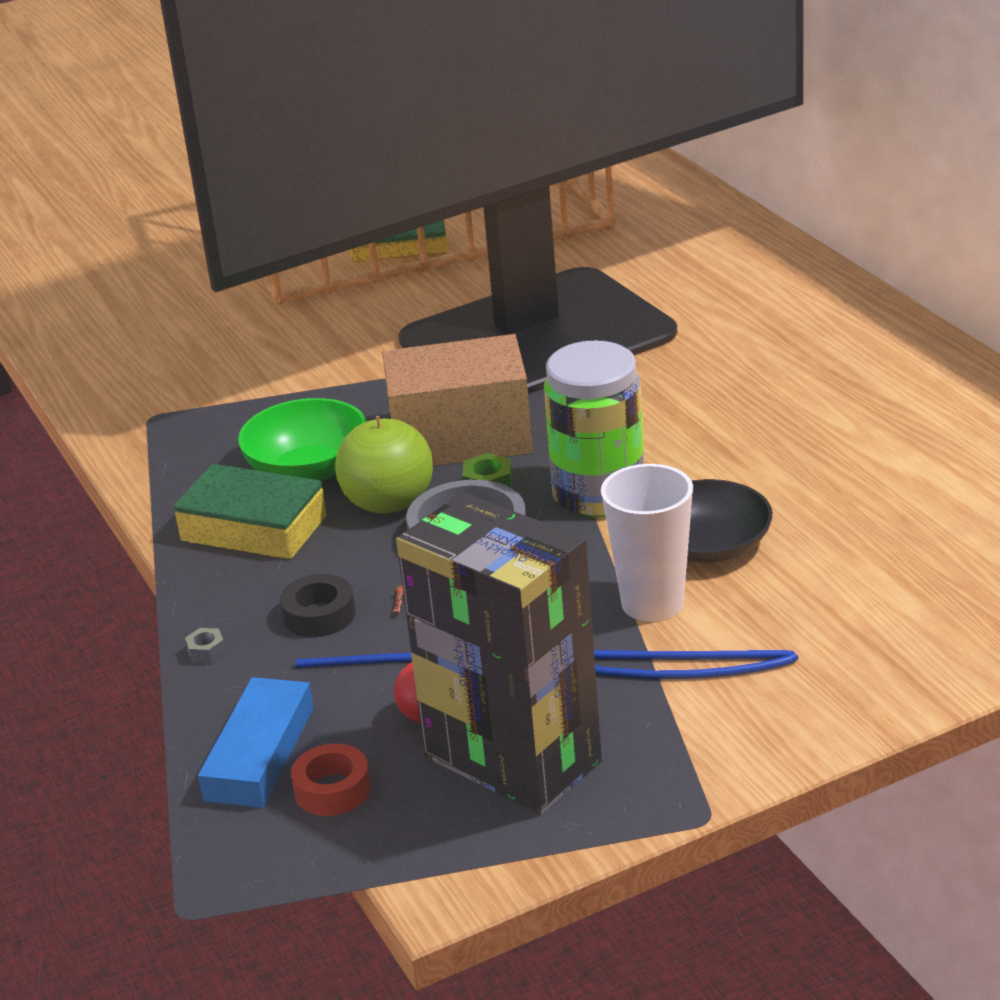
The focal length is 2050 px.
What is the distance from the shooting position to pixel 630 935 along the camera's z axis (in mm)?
2407

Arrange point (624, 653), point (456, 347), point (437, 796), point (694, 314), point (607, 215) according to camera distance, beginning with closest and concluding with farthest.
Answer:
point (437, 796)
point (624, 653)
point (456, 347)
point (694, 314)
point (607, 215)

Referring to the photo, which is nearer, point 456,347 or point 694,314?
point 456,347

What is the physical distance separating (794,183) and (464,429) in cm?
51.5

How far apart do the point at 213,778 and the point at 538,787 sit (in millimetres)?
219

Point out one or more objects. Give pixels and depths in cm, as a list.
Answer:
- sponge (250, 511): 161.0 cm
- box (502, 649): 127.9 cm

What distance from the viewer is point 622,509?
1448 millimetres

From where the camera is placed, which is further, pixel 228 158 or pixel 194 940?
pixel 194 940

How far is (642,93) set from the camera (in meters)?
1.81

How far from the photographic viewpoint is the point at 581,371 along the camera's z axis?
1.57 m

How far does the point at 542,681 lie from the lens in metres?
1.29

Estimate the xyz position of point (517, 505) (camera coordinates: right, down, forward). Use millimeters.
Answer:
(14, 4, 1606)

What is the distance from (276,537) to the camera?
63.05 inches

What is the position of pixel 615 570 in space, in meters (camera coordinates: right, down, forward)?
(0.088, 0.054, 1.563)

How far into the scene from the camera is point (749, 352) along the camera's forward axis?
5.998 feet

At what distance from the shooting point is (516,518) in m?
1.30

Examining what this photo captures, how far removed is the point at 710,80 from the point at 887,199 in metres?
0.20

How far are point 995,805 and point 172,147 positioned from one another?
1.16m
